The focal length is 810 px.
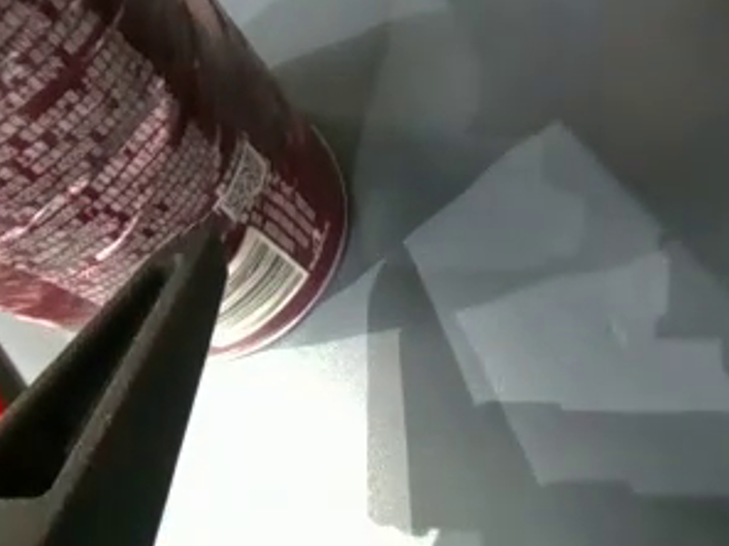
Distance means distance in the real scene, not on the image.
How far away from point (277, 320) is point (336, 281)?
1.8 centimetres

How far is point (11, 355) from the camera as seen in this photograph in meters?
0.215

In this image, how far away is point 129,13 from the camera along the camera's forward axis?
11.2cm

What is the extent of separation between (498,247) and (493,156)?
2.4cm

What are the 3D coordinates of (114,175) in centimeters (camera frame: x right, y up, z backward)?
(-3.5, 1.4, -12.2)

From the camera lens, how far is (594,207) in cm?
19.0

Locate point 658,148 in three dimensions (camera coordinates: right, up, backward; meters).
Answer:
(0.073, 0.031, -0.191)

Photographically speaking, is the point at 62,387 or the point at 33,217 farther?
the point at 33,217

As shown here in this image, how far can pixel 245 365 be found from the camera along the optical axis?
19.7 cm

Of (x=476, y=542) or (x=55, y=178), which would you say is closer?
(x=55, y=178)

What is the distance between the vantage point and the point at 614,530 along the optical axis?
17.1cm

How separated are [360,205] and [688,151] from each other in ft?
0.270

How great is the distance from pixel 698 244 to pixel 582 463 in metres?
0.059

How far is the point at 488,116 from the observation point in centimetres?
20.2

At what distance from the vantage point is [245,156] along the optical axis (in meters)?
0.152

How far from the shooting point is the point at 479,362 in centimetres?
18.6

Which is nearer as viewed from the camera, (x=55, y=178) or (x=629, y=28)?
(x=55, y=178)

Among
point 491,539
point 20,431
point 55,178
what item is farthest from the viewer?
point 491,539

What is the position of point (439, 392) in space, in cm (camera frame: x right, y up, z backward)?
(1.8, -2.8, -18.6)

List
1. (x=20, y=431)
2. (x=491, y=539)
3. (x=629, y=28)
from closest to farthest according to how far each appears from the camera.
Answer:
(x=20, y=431), (x=491, y=539), (x=629, y=28)

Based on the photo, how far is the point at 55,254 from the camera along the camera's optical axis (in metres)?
0.127

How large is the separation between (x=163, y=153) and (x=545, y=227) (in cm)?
9.8
